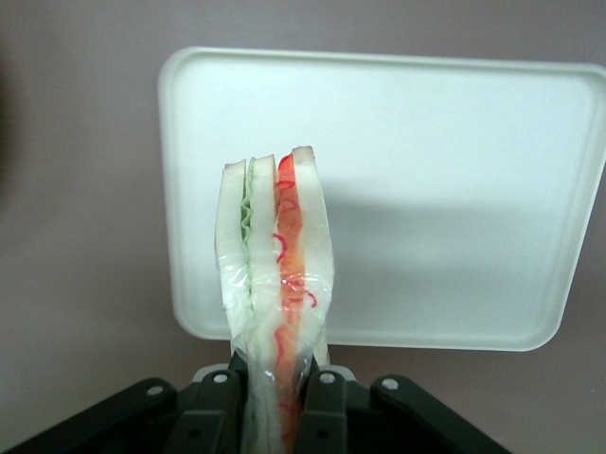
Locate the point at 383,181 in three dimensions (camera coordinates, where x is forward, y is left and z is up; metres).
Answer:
(0.329, -0.069, 0.046)

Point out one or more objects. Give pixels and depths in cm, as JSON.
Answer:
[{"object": "sandwich", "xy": [274, 275], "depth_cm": 13.5}, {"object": "tray", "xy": [455, 189], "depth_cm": 33.1}]

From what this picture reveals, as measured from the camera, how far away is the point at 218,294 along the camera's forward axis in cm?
36.3

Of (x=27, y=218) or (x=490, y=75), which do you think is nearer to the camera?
(x=490, y=75)

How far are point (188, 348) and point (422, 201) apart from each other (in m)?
0.277

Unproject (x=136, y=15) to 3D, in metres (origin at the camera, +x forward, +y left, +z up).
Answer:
(0.296, 0.137, 0.176)

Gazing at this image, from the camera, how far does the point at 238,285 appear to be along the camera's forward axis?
135mm

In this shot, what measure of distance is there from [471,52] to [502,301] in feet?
0.763

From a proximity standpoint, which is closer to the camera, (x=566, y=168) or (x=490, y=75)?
(x=490, y=75)

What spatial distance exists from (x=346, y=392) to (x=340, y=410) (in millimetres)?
13

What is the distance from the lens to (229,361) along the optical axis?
0.130 meters

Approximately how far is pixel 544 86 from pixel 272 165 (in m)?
0.272

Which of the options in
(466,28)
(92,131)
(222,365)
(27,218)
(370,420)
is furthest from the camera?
(27,218)

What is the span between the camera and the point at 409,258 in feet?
1.149

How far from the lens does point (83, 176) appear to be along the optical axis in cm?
33.3

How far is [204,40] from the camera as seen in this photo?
300 millimetres

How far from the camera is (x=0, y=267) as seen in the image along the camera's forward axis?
0.359 metres

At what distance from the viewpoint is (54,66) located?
307 millimetres
